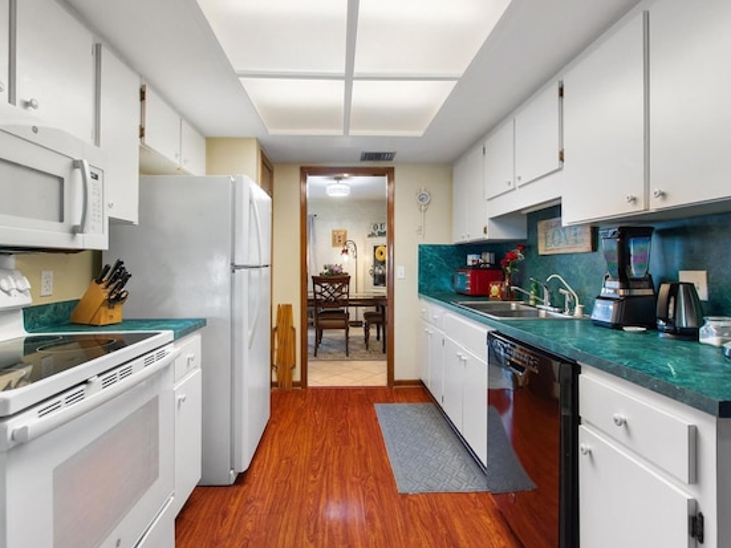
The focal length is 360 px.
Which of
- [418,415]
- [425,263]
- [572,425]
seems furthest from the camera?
[425,263]

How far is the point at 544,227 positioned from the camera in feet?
8.28

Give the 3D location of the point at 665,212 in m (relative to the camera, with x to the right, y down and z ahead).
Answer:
(1.12, -0.23, 1.39)

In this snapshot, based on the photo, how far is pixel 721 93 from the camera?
3.56ft

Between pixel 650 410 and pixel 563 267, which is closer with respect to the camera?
pixel 650 410

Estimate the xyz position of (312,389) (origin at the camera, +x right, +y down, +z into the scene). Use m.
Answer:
(-0.52, 1.11, 3.49)

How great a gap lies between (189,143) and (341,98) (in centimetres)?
110

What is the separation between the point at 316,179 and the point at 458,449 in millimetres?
4192

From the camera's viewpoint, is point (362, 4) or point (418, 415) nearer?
point (362, 4)

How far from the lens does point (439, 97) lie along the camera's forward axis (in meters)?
2.40

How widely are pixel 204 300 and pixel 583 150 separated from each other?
6.61 feet

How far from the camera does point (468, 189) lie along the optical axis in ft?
10.3

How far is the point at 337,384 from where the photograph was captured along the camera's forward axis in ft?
12.1

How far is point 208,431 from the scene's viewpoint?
1.95 metres

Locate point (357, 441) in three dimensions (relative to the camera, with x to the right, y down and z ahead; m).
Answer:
(-0.06, 1.15, 2.50)

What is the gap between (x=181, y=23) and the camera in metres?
1.47

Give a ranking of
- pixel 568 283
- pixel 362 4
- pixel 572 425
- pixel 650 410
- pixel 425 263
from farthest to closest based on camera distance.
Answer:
pixel 425 263 → pixel 568 283 → pixel 362 4 → pixel 572 425 → pixel 650 410

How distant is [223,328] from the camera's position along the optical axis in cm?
196

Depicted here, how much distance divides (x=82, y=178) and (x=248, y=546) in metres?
1.61

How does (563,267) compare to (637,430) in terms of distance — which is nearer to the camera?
(637,430)

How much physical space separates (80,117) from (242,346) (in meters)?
1.26

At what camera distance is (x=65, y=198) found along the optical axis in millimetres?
1169

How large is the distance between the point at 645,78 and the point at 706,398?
1151 mm
